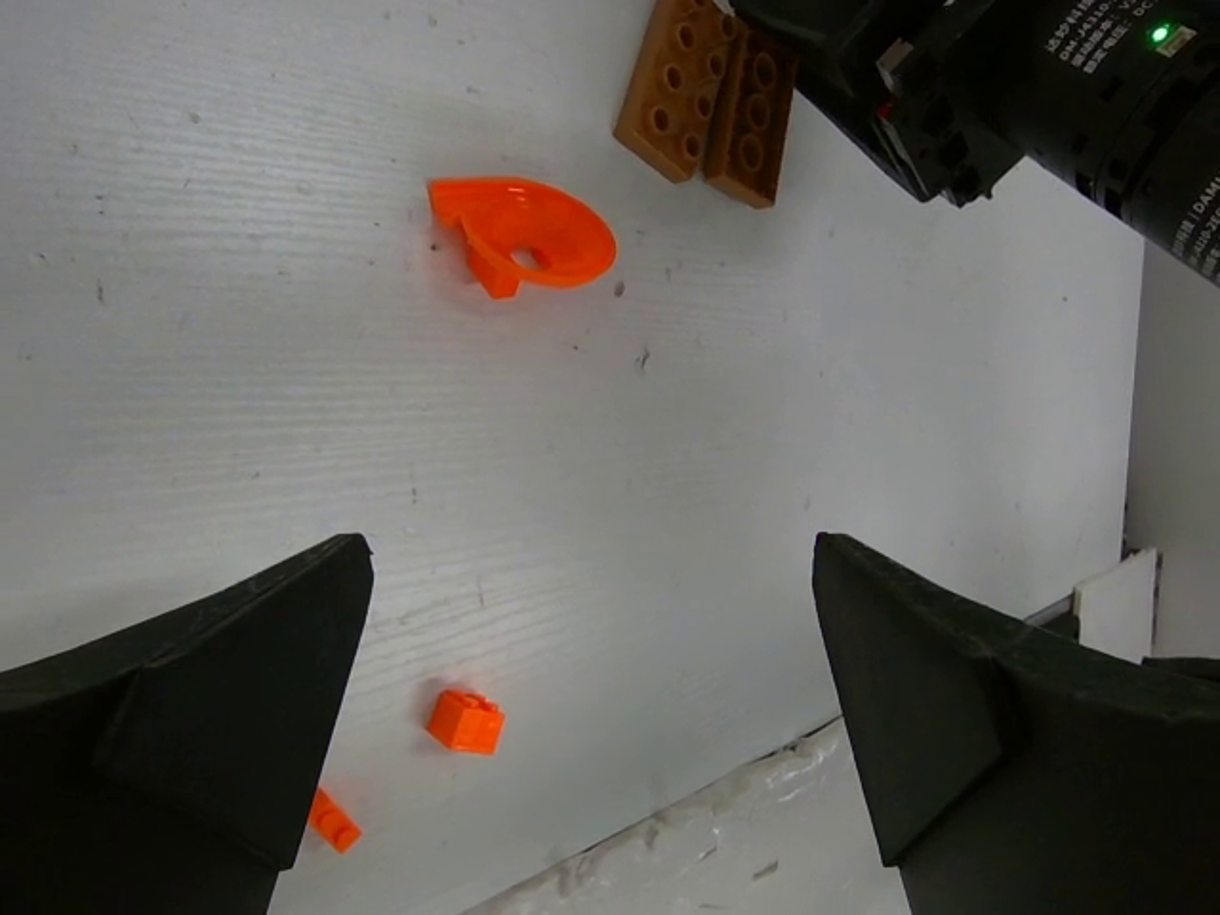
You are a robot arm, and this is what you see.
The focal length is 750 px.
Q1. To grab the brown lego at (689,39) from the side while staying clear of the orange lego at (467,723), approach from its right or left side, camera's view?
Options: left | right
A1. right

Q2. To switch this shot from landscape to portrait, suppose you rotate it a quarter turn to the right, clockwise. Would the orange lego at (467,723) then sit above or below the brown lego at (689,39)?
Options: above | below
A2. above

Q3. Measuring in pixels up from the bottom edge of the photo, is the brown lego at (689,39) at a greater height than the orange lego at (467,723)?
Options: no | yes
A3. yes

